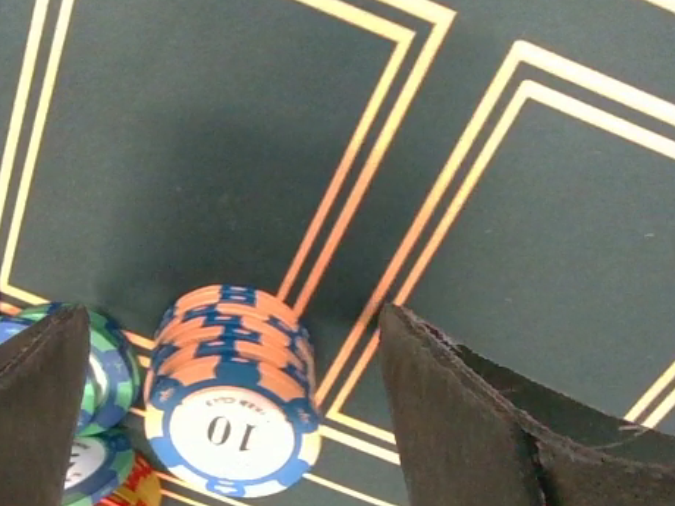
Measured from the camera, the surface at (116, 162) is 13.8 cm away.
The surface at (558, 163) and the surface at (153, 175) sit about 8.6 cm from each other.
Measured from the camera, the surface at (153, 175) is 13.9 cm away.
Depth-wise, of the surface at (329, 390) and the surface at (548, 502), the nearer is the surface at (548, 502).
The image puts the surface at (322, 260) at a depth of 15.0 cm.
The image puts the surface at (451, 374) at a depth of 10.5 cm.
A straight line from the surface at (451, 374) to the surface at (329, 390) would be 6.8 cm long.
